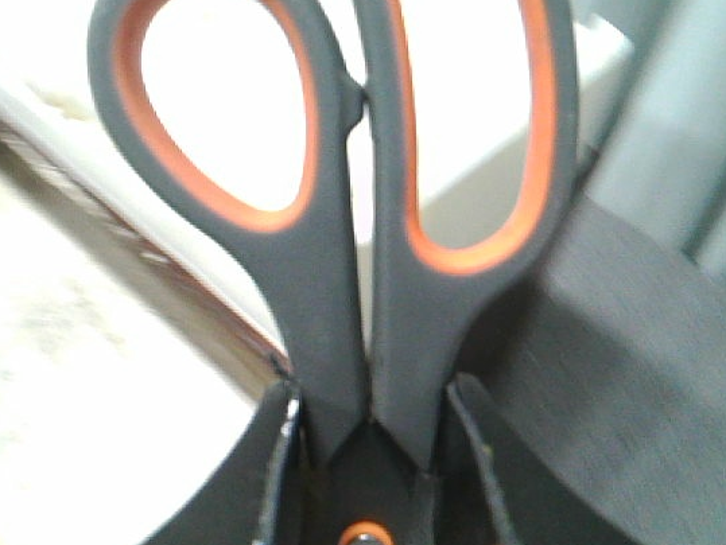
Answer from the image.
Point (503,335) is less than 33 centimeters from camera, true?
No.

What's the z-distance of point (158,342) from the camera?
36.7 centimeters.

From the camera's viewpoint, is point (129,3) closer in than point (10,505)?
Yes.

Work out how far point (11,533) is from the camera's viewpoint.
29.3 centimeters.

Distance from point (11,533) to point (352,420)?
25.1 centimeters.

